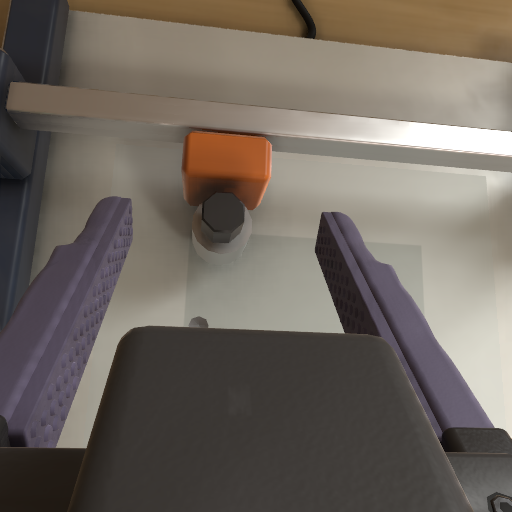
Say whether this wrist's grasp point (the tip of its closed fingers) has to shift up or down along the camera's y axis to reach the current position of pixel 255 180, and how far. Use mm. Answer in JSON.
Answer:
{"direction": "up", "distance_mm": 26}

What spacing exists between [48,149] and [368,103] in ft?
0.724

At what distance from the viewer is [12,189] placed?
0.258 m

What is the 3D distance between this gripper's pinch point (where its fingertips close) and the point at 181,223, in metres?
0.129

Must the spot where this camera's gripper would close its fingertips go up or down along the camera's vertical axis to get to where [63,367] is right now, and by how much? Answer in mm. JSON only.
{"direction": "down", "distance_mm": 34}

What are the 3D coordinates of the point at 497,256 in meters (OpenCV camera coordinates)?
(0.168, 0.000, 0.315)

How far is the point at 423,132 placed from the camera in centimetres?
24.2

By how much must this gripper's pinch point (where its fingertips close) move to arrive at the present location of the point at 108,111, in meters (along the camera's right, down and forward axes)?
(-0.062, -0.059, 0.054)

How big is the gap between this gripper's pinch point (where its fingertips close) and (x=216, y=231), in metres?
0.047

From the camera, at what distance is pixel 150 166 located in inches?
11.68

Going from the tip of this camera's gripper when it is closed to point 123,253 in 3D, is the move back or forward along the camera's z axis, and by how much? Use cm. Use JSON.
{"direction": "back", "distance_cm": 2.1}

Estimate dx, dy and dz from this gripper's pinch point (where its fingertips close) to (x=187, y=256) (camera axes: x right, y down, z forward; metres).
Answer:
(-0.033, 0.012, 0.119)

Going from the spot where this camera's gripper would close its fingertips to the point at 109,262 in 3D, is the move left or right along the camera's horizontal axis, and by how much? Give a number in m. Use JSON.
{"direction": "left", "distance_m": 0.031}

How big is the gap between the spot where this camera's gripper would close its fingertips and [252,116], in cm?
8.7

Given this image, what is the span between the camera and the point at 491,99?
34.2 cm

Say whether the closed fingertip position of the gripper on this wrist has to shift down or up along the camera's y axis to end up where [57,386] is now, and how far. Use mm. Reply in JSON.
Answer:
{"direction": "down", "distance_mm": 37}

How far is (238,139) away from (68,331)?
14.9 centimetres

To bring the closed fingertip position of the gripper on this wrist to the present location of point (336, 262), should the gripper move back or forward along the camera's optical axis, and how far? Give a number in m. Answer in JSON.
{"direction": "back", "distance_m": 0.025}

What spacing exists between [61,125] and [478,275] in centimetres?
27.5

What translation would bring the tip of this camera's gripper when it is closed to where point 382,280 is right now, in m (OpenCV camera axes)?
(0.046, 0.018, -0.041)
